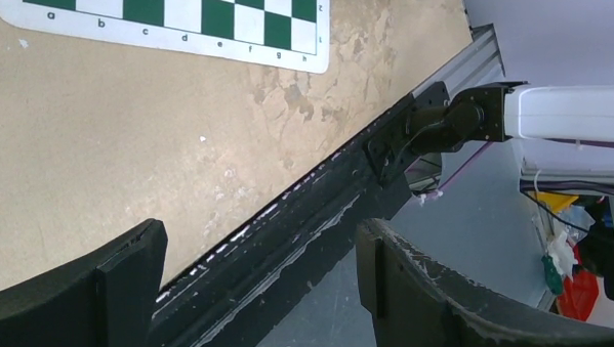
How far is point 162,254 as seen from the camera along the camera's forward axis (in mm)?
141

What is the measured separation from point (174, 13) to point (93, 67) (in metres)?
0.090

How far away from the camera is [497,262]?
31.37 inches

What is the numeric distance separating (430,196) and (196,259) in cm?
37.1

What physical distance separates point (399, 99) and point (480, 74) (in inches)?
8.79

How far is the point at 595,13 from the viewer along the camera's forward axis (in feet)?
2.123

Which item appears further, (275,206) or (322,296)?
(322,296)

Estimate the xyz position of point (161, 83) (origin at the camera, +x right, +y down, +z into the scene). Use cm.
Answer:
(-13.1, -8.1, 38.6)

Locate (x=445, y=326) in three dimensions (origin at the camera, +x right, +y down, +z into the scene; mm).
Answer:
(23, 26, 76)

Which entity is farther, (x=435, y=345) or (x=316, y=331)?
(x=316, y=331)

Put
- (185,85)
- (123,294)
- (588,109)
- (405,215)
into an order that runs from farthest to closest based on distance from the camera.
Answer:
1. (405,215)
2. (588,109)
3. (185,85)
4. (123,294)

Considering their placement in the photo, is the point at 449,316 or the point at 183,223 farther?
the point at 183,223

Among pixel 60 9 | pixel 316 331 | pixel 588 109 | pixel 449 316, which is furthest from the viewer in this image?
pixel 316 331

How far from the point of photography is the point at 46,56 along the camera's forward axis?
325mm

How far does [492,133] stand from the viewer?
0.503 metres

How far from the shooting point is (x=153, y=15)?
377 millimetres

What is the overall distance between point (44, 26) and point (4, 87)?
0.056 metres

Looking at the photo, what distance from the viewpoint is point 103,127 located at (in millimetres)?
355

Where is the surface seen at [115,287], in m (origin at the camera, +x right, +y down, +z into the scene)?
(-0.044, 0.026, 0.101)

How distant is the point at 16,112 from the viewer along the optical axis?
1.030 ft

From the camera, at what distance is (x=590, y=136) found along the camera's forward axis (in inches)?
17.34

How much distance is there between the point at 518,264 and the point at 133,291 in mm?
869

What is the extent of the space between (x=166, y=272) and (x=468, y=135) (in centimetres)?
36.3
